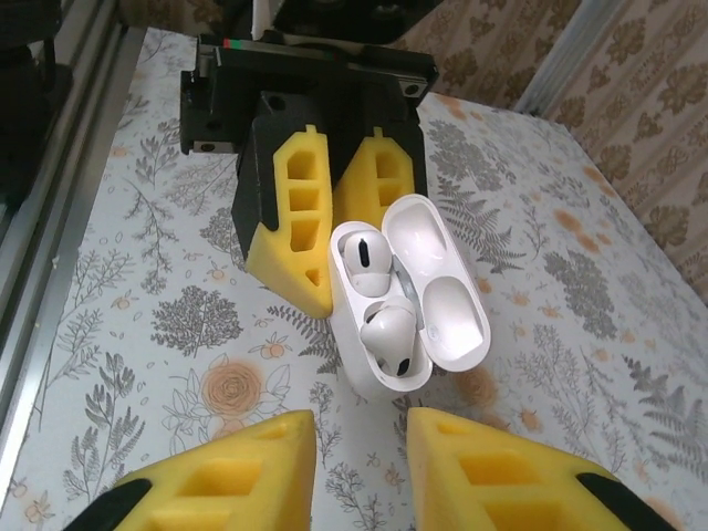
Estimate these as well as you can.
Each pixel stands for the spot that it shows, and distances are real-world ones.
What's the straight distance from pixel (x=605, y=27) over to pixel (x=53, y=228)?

Roughly 85.4 cm.

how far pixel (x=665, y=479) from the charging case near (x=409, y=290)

Roughly 36.7 cm.

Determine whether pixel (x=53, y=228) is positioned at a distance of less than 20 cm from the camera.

Nope.

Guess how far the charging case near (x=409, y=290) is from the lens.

Roughly 14.1 cm.

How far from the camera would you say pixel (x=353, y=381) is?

Roughly 14.2 cm.

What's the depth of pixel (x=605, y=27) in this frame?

Roughly 72.5 cm.

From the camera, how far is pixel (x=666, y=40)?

Roughly 63.0 cm.

